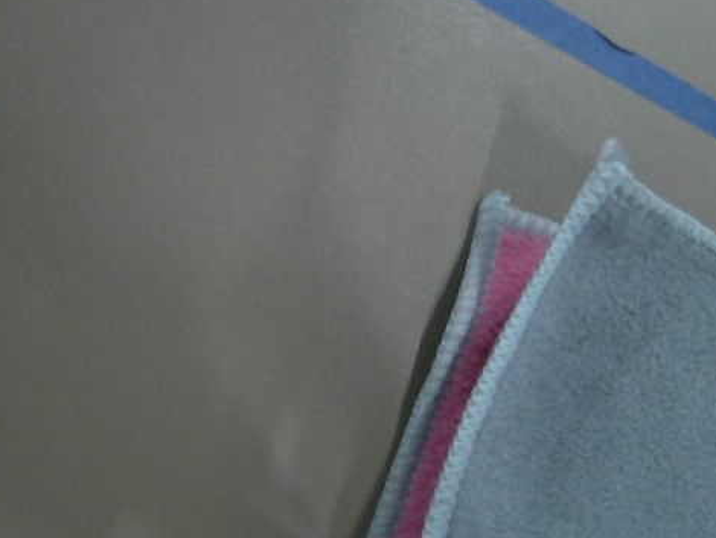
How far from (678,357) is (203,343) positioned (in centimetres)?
12.5

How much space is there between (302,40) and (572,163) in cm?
7.7

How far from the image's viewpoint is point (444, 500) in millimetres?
161

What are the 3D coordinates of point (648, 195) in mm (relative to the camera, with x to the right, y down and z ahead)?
(75, -19, 181)

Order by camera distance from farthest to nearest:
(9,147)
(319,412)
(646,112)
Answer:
(646,112) > (319,412) > (9,147)

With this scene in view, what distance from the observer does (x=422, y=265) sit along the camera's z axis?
17.1 cm

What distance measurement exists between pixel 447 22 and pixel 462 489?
0.369 ft

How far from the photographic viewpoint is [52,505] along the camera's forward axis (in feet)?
0.474

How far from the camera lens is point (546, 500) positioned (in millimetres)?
176

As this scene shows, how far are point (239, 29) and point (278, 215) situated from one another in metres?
0.041

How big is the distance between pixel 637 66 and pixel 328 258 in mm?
103

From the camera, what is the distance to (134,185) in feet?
0.485

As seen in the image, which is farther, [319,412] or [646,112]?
[646,112]

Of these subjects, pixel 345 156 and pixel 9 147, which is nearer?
pixel 9 147

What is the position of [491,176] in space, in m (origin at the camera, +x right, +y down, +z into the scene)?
(0.033, -0.023, 0.177)

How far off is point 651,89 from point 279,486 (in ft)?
0.471

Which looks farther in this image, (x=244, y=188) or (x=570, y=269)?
(x=570, y=269)

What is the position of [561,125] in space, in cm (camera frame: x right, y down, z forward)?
(5.3, -3.7, 18.3)

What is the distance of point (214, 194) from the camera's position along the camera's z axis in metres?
0.153

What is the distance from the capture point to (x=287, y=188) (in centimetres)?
15.9

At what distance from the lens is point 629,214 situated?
0.180 m

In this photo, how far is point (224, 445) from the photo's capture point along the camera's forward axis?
0.156 m

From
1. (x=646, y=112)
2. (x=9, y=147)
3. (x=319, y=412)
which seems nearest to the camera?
(x=9, y=147)
